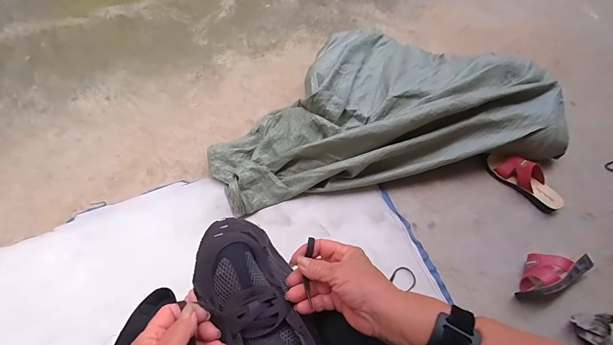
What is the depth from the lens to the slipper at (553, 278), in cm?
79.8
